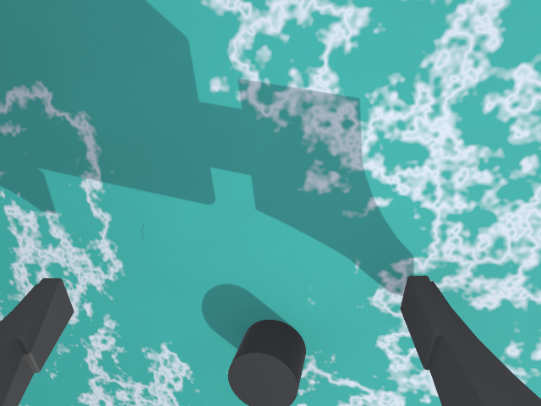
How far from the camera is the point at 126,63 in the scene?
118 millimetres

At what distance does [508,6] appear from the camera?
91 mm

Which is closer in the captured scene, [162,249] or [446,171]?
[446,171]

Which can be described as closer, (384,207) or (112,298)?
(384,207)

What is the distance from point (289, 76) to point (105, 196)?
7.7cm

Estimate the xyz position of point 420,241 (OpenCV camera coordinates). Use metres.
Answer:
(0.044, 0.011, 0.114)

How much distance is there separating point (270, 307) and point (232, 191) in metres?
0.043

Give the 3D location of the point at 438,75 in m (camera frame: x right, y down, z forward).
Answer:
(0.043, -0.033, 0.099)

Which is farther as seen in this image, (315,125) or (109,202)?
(109,202)

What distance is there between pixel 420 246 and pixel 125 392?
0.446 ft

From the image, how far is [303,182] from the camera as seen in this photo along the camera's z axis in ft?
0.383

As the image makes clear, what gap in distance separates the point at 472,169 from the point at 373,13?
0.160ft

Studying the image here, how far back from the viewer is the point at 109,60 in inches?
4.68

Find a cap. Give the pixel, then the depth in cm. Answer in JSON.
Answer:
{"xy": [268, 364], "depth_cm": 11.9}

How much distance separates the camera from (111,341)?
15.7 centimetres

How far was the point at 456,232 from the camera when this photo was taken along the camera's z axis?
0.111 meters

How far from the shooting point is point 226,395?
0.151m

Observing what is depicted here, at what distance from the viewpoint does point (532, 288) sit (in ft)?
0.363
